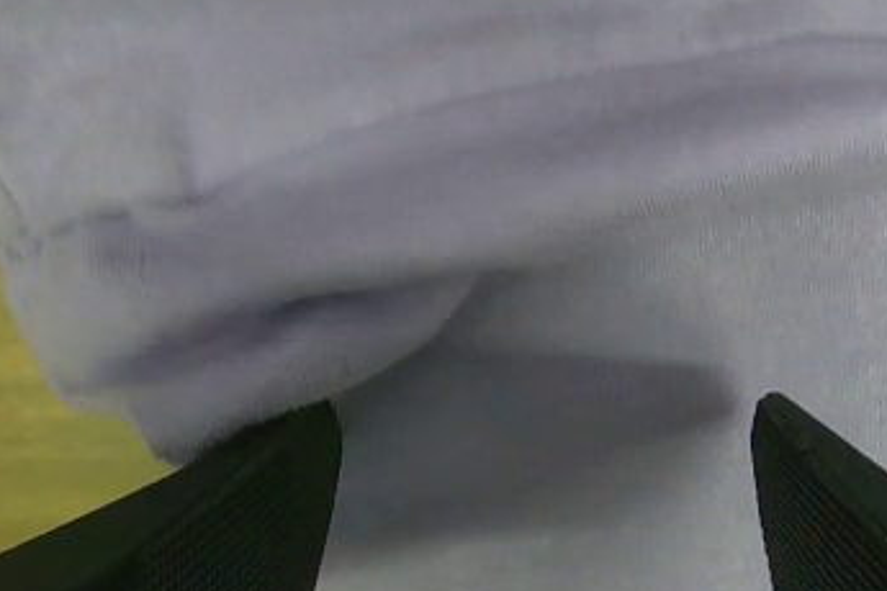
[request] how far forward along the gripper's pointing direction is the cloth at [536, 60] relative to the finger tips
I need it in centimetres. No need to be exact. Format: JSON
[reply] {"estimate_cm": 3}
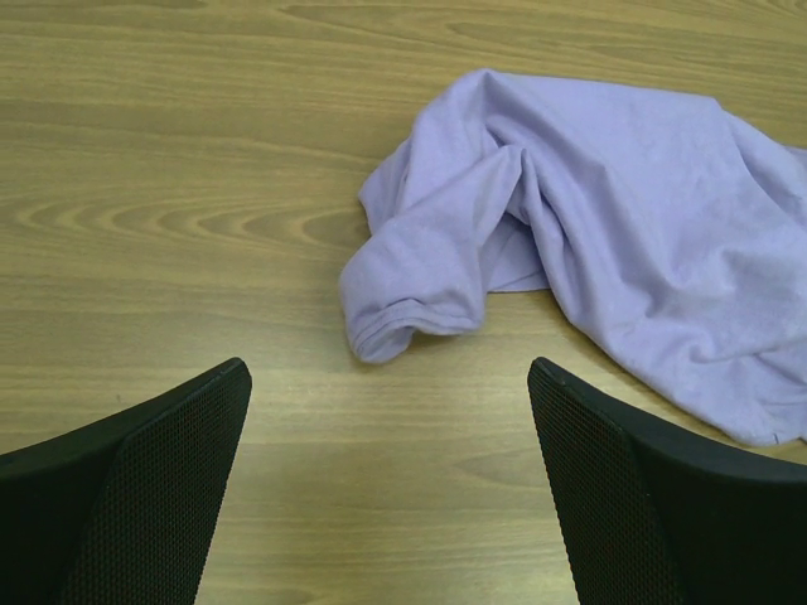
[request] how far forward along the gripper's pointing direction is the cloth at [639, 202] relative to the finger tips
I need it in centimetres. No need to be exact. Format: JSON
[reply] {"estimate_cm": 17}
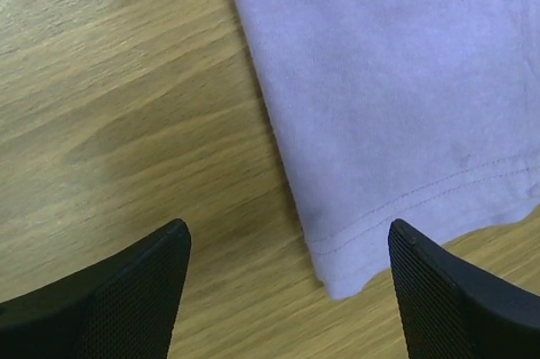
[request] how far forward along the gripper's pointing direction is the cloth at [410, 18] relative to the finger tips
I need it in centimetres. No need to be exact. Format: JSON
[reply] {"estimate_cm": 7}
